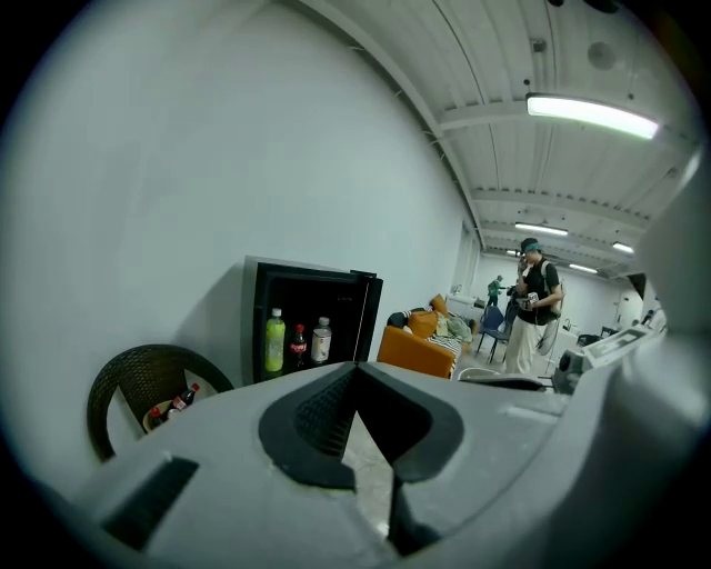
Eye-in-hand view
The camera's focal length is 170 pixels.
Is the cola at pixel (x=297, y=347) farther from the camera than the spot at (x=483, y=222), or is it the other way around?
the spot at (x=483, y=222)
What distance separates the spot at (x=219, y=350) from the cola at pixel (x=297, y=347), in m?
about 0.459 metres
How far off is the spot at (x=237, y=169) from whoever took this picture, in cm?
about 54.7 centimetres
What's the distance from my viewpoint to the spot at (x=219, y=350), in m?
about 0.644 metres
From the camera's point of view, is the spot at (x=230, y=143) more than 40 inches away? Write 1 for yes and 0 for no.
0
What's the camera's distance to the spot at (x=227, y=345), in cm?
about 66.9 centimetres
